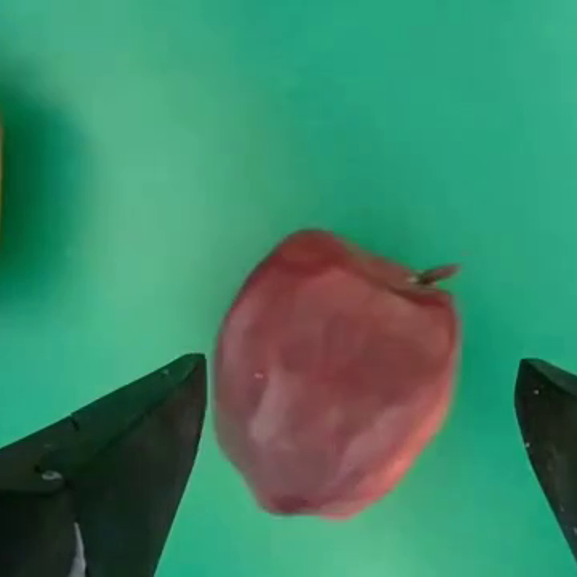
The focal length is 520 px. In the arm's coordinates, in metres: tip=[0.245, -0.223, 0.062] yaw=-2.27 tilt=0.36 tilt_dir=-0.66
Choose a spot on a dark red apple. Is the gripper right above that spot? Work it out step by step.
Dark red apple: at (337, 372)
Spot straight below the gripper: (356, 374)
Offset right in the image ≈ -0.005 m
Offset up in the image ≈ 0.001 m
Image right, in the arm's axes = (cos(yaw), sin(yaw)) = (cos(-2.27), sin(-2.27)) = (-0.644, -0.765)
Image up, in the arm's axes = (-sin(yaw), cos(yaw)) = (0.765, -0.644)
Move = offset right × image right + offset up × image up = -0.005 × (-0.644, -0.765) + 0.001 × (0.765, -0.644) = (0.004, 0.003) m
Target = tip + move = (0.245, -0.223) + (0.004, 0.003) = (0.249, -0.220) m
Distance to move = √(0.004² + 0.003²) = 0.005 m
Lined up (within 0.02 m)? 0.005 < 0.02, so yes
